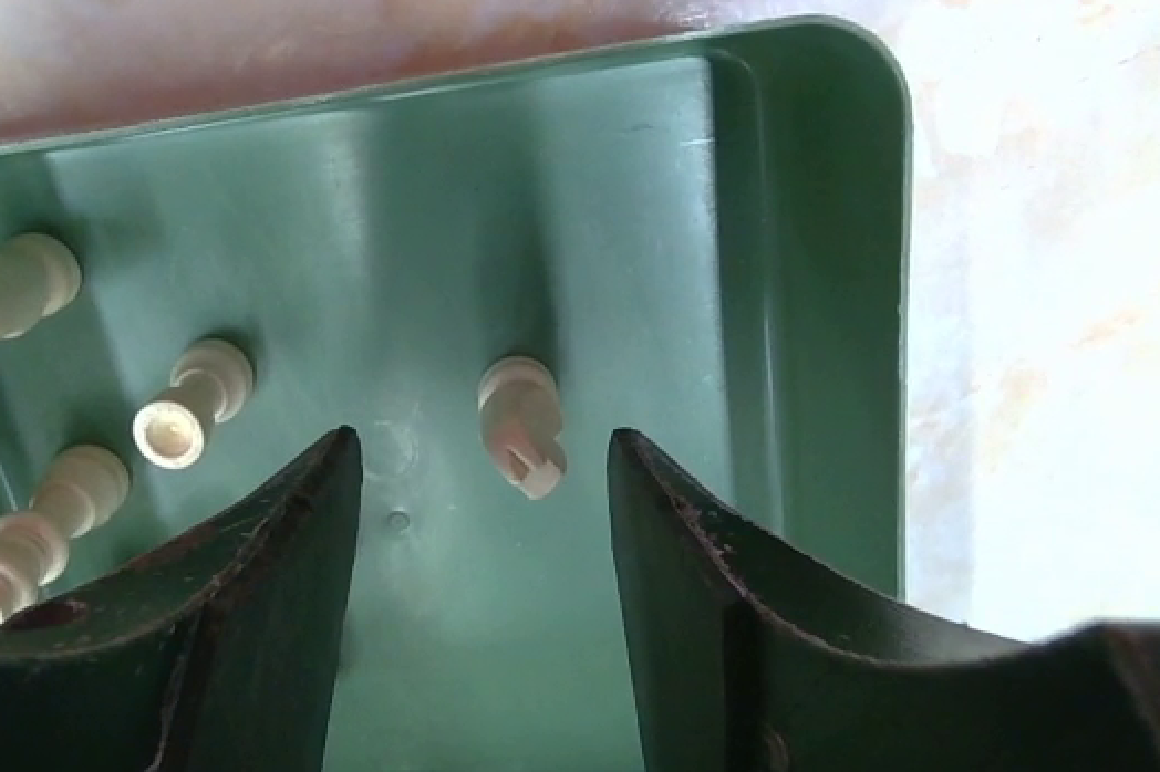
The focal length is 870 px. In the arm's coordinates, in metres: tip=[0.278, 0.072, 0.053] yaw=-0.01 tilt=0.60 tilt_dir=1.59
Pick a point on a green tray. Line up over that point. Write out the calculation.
Green tray: at (667, 222)
Spot straight below the gripper: (487, 421)
Gap right in the picture: about 0.036 m
Gap up in the picture: about 0.033 m
Picture right, in the arm's axes = (cos(yaw), sin(yaw)) = (cos(-0.01), sin(-0.01)) = (1.000, -0.010)
Picture up, in the arm's axes = (-sin(yaw), cos(yaw)) = (0.010, 1.000)
Move = gap right * picture right + gap up * picture up = 0.036 * (1.000, -0.010) + 0.033 * (0.010, 1.000) = (0.036, 0.033) m
Target = tip + move = (0.278, 0.072) + (0.036, 0.033) = (0.314, 0.105) m
Distance to move = sqrt(0.036^2 + 0.033^2) = 0.049 m
Already lined up (within 0.02 m)? 0.049 >= 0.02, so no
